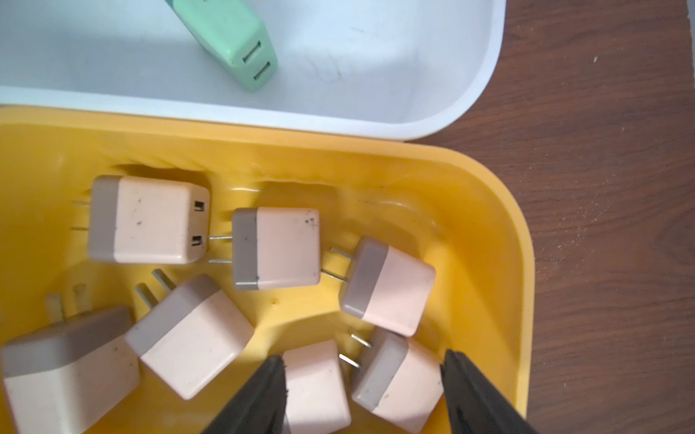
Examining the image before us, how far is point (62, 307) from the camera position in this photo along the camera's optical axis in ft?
0.495

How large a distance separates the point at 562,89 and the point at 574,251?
116mm

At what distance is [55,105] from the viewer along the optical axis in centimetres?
9.5

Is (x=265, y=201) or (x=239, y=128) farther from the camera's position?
(x=265, y=201)

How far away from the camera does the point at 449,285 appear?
0.170 meters

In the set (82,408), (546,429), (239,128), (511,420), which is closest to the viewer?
(511,420)

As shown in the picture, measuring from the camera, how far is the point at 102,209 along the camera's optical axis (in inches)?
5.41

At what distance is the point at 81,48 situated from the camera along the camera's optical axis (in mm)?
165

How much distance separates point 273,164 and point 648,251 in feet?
0.938

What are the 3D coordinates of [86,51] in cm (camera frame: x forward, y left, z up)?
(16.5, 15.8, 9.3)

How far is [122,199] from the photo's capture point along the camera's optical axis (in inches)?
5.43

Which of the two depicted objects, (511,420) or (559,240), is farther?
(559,240)

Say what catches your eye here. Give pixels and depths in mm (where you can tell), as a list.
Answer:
- white bin [376, 70]: 175 mm
- single mint green plug [224, 34]: 130 mm
- yellow bin [436, 166]

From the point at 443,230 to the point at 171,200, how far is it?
161 millimetres

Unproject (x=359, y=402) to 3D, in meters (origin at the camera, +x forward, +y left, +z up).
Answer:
(0.143, -0.007, -0.097)

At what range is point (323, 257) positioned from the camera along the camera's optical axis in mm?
170

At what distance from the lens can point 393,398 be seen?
5.65 inches

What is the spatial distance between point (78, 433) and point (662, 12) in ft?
1.531
